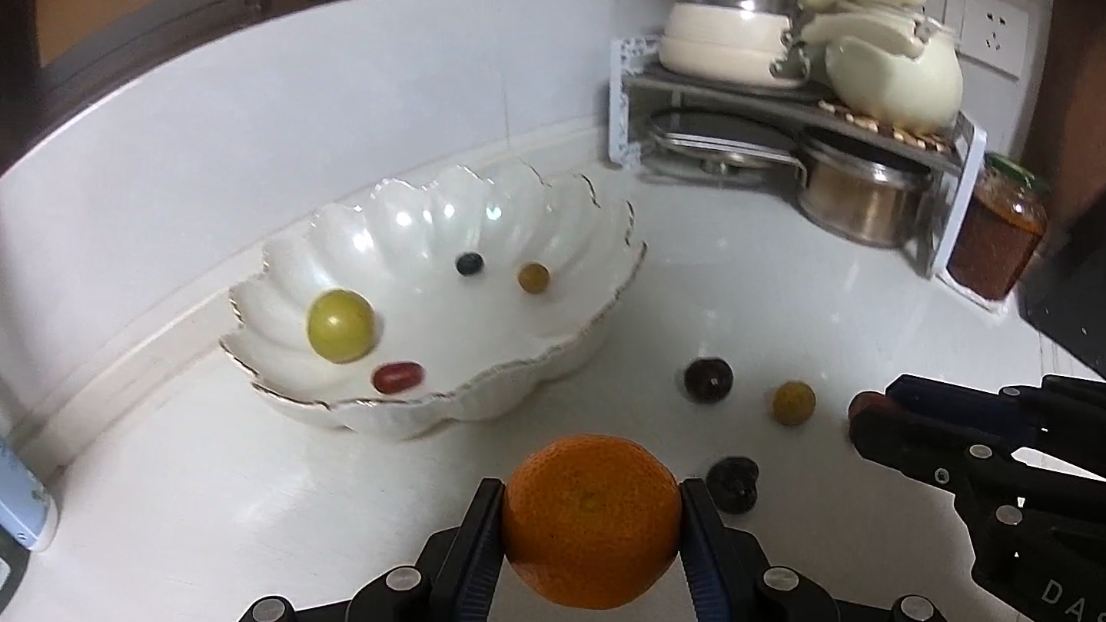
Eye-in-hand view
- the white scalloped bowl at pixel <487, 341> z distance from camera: 12 inches
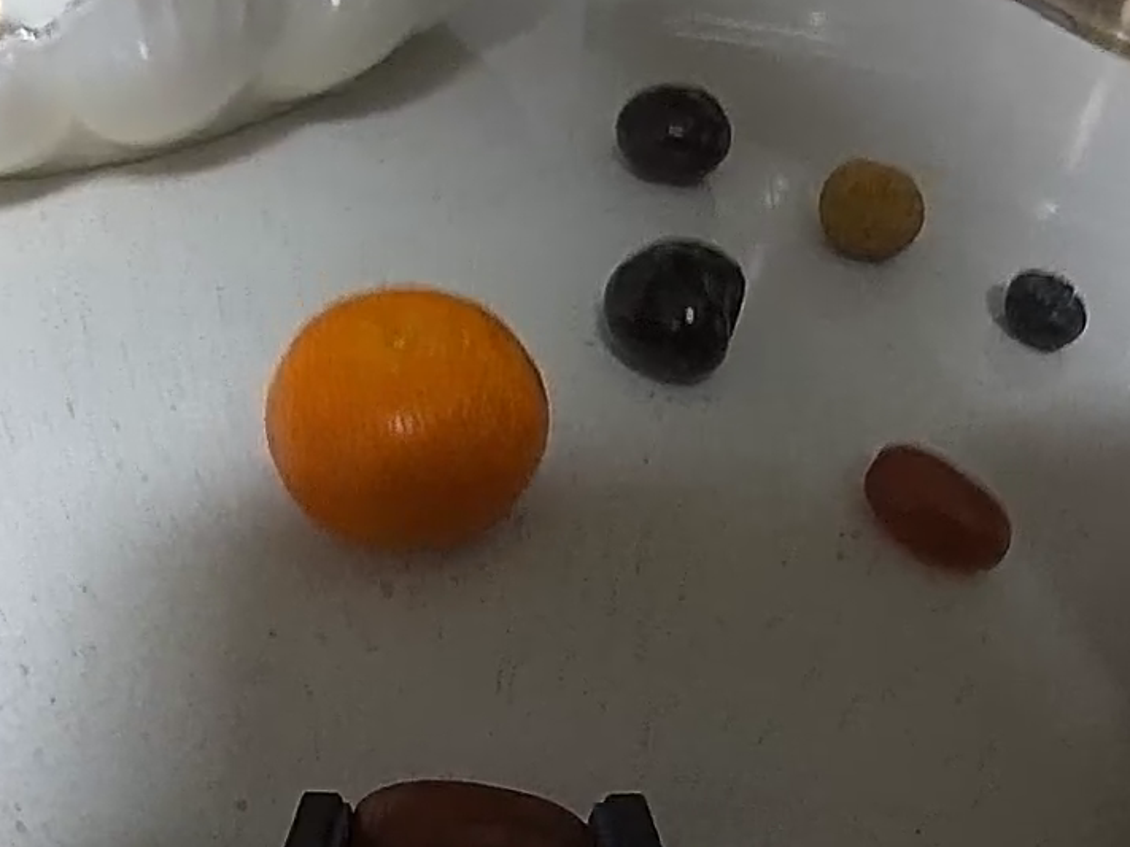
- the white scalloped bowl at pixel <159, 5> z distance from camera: 7 inches
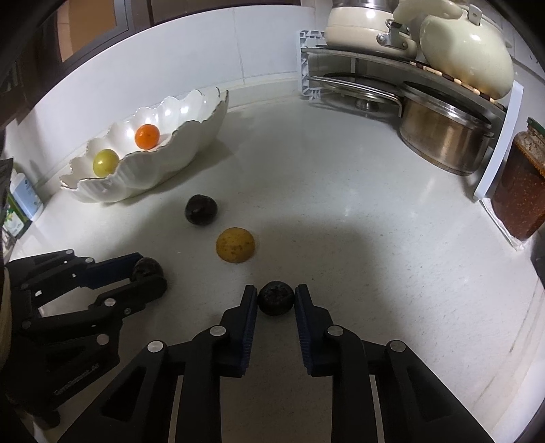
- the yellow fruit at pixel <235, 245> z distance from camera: 6 inches
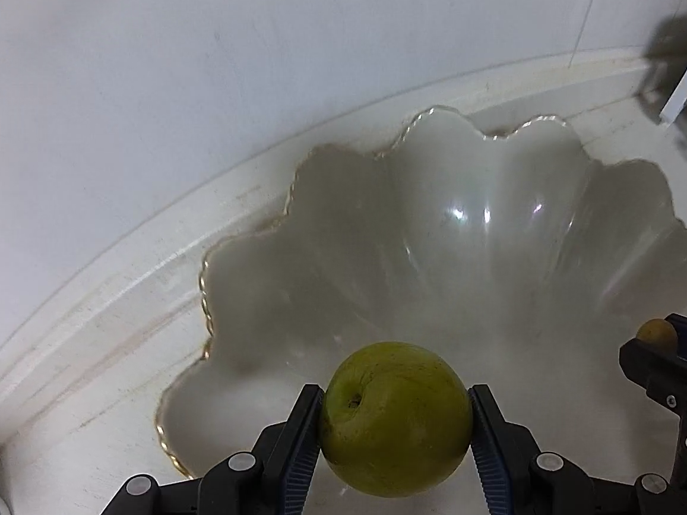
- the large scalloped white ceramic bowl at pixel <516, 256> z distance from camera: 8 inches
